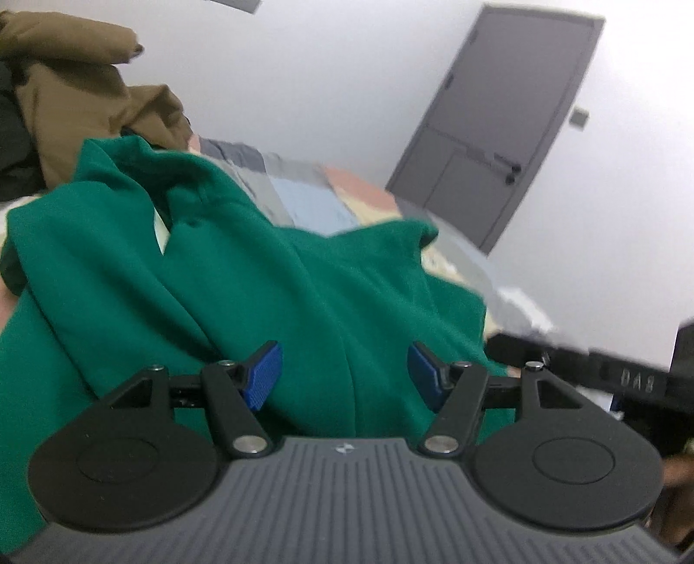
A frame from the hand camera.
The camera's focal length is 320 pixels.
1. Need depth of pixel column 571, row 461 from the camera. (in m)
0.047
2. Along the viewing direction, how far away is pixel column 367, row 120, in m?
1.830
3. I want to know how far pixel column 116, row 373 is from pixel column 416, row 214. (in m)
0.930
4. Can you tell how far pixel column 479, row 170 is from the camera, in m?
1.582
5. pixel column 220, row 219 further from lens than pixel column 416, row 214
No.
6. Is pixel column 116, row 373 in front of pixel column 242, row 115, as seen from the camera?
Yes.
7. Can you measure pixel column 367, row 120 to pixel column 242, row 115, in m?
0.753
